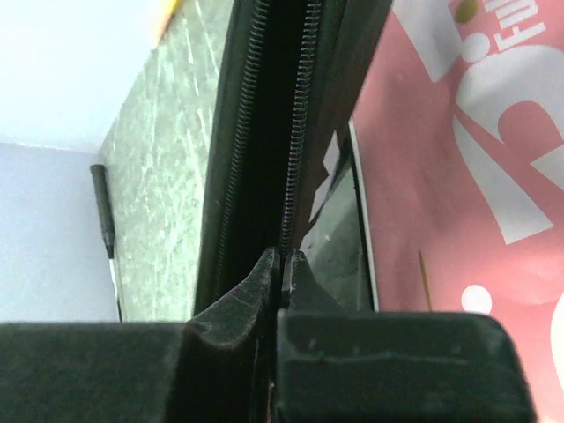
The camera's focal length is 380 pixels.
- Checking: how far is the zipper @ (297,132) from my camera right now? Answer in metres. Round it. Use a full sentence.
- The camera's distance to the zipper @ (297,132) comes out to 0.13 metres.
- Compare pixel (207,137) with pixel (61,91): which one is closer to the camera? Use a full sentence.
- Checking pixel (207,137) against pixel (61,91), the one with less depth is pixel (207,137).
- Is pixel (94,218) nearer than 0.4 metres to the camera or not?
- no
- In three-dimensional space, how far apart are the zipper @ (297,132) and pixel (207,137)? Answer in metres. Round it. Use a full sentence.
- Between the zipper @ (297,132) and pixel (207,137), the distance is 0.33 metres.
